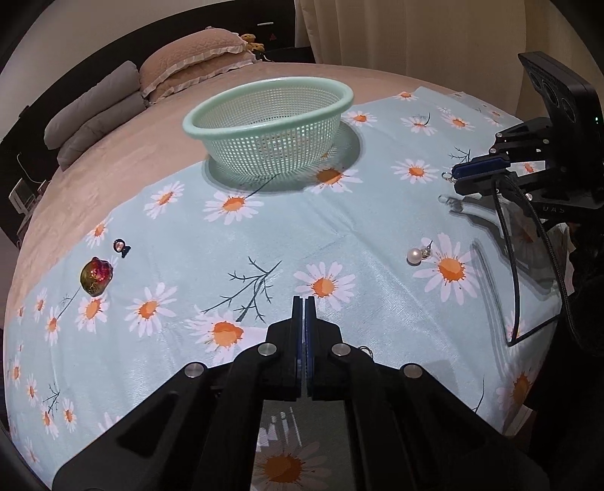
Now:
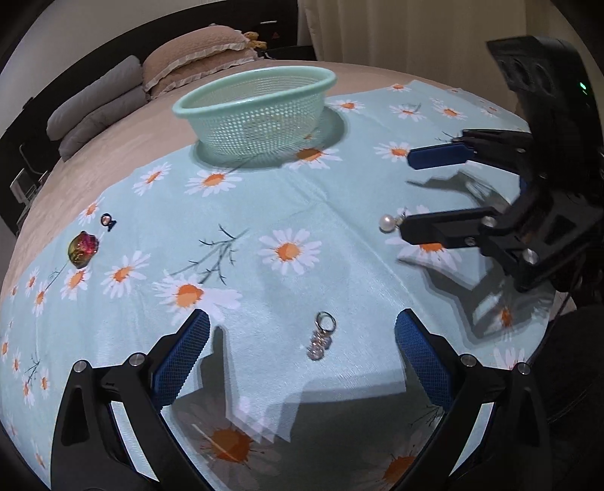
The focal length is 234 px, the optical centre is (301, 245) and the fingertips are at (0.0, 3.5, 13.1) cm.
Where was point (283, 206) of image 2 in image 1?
[311, 237]
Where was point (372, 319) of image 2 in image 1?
[406, 350]
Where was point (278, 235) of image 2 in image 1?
[312, 270]
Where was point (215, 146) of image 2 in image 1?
[231, 165]
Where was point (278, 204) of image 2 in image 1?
[306, 234]
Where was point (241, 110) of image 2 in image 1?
[260, 133]
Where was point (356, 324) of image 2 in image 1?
[391, 355]
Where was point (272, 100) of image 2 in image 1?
[293, 123]
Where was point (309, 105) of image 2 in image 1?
[329, 124]
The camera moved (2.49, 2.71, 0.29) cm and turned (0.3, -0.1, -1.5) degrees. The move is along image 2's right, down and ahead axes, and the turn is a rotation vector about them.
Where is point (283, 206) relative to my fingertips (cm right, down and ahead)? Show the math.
Same point in image 1: (311, 237)
Lens distortion: small
With the camera's turn undone = (311, 237) rotated by (-0.3, 0.1, 1.5) degrees = (312, 238)
Parallax in y = 238 - 206 = 32 px
Pixels from centre = 238 - 245 = -7 px
Depth = (focal length × move down - pixels from centre × move ahead) / parallax = (234 × 2.71 - (-7) × 0.29) / 32 = (634.14 - (-2.03)) / 32 = 636.17 / 32 = 19.9 cm
Right of the camera = (x - centre x) × depth / focal length = (283 - 301) × 19.9 / 234 = -1.5 cm
Down from the camera = (y - centre y) × depth / focal length = (206 - 245) × 19.9 / 234 = -3.3 cm
Offset = (right, down, depth) - fingertips = (-1.5, -3.3, 19.9) - (0.0, 3.5, 13.1) = (-1.5, -6.8, 6.8) cm
Would closing now pinch that exact spot? no
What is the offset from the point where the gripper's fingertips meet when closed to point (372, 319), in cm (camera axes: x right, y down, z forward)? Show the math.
Same point in image 1: (406, 350)
Lens distortion: too large to triangulate
Estimated depth ≈ 12.8 cm
Right of the camera ≈ 4.2 cm
Down from the camera ≈ 4.3 cm
Offset = (right, down, depth) - fingertips = (4.2, 4.3, 12.8) - (0.0, 3.5, 13.1) = (4.2, 0.8, -0.3) cm
Would closing now pinch that exact spot? maybe
